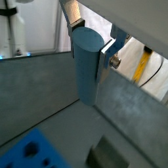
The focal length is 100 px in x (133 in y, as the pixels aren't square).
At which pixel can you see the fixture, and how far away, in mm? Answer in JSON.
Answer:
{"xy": [108, 155], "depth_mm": 399}

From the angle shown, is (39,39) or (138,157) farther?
(39,39)

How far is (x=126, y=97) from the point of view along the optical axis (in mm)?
548

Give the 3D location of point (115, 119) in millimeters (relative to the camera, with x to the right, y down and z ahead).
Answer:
(175, 133, 530)

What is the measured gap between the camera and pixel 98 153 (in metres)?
0.40

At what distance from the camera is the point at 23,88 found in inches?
15.61

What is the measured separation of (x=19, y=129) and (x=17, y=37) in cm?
33.8

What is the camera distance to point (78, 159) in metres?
0.37

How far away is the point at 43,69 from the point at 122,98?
41.7 centimetres

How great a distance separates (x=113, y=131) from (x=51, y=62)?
1.289 feet

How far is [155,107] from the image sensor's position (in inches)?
19.45

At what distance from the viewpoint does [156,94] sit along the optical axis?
0.58 m

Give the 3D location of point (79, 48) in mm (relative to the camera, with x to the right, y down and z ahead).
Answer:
(-3, -30, 115)

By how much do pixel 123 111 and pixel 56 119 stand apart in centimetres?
33.7

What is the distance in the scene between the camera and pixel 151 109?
0.50 metres

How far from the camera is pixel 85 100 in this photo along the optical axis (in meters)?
0.17

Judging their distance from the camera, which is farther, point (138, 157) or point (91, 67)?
point (138, 157)

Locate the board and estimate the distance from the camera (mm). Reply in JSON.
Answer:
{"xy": [29, 154], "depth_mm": 331}

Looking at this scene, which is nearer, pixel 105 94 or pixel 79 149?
pixel 79 149
